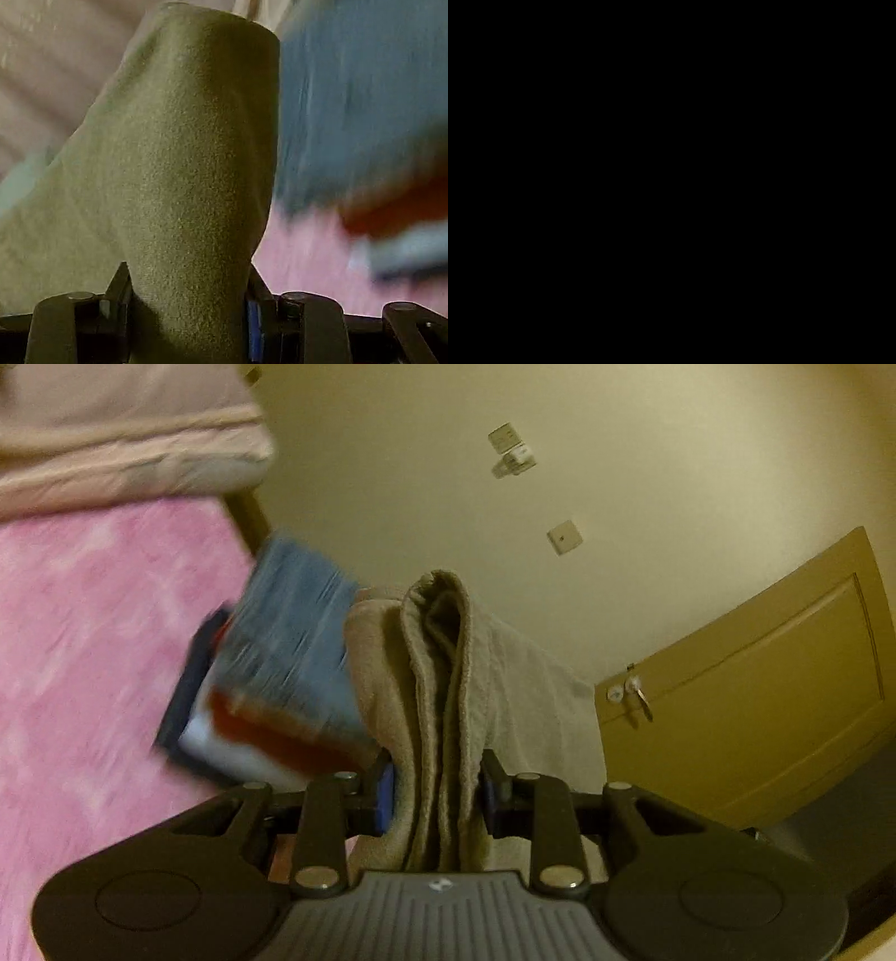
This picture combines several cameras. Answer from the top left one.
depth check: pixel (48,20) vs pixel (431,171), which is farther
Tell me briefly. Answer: Pixel (48,20) sits farther back.
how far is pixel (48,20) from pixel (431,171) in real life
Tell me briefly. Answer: My estimate is 1.71 m.
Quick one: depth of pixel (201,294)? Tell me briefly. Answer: Estimated at 0.12 m.
